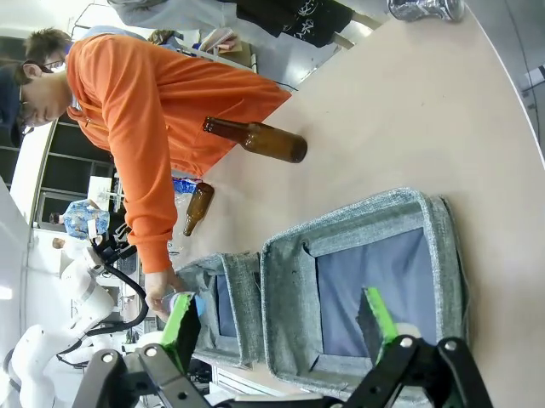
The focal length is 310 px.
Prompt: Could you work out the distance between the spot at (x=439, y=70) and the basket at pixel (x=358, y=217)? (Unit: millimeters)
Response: They're about 230 millimeters apart.

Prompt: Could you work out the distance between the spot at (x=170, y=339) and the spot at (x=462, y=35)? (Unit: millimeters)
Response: They're about 452 millimeters apart.

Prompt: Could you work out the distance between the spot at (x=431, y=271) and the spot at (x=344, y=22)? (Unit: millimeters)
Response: They're about 1523 millimeters apart.

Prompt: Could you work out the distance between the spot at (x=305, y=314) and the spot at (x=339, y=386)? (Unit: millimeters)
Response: They're about 160 millimeters apart.

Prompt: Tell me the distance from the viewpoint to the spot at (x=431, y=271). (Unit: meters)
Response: I'd estimate 0.32 meters.

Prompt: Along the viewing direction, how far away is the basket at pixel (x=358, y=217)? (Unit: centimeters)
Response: I'd say 36 centimeters.

